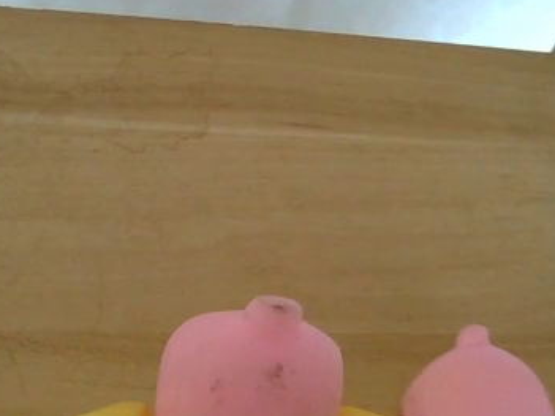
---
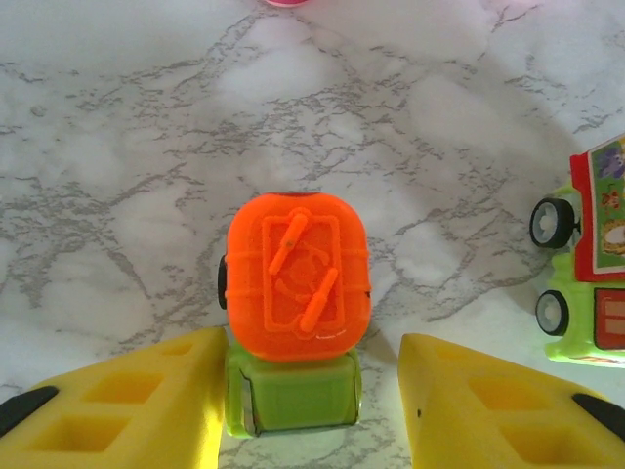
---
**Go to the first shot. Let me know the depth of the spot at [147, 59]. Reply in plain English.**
About 20.7 centimeters from the camera.

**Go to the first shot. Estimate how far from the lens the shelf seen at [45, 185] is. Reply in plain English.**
Maybe 16.8 centimeters.

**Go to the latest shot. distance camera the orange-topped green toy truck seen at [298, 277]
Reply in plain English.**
Maybe 7.4 centimeters.

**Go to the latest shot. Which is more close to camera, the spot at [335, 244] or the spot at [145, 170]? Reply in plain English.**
That would be the spot at [335, 244].

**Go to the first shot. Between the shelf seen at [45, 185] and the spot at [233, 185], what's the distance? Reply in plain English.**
Estimated: 5.3 centimeters.

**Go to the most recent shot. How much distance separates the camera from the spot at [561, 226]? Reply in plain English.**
It's about 9.1 centimeters away.

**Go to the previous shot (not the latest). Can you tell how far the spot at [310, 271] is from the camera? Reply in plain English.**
Close to 16.9 centimeters.

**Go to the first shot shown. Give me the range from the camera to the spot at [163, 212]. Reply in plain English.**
Estimated at 17.1 centimeters.

